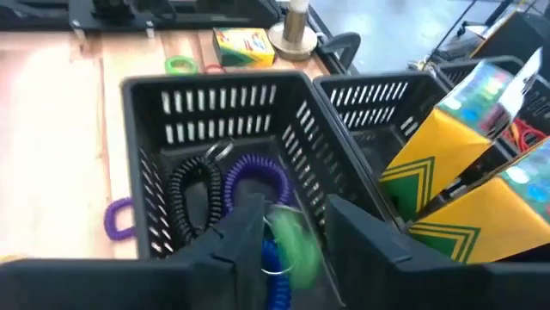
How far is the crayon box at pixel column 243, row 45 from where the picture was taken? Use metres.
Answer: 0.487 metres
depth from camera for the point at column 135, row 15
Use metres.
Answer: 0.471 metres
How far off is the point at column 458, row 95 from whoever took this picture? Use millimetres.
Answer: 124 millimetres
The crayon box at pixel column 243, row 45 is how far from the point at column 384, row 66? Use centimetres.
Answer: 186.1 centimetres
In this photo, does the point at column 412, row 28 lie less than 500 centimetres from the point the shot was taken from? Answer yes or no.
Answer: Yes
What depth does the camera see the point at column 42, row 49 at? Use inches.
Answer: 16.4 inches
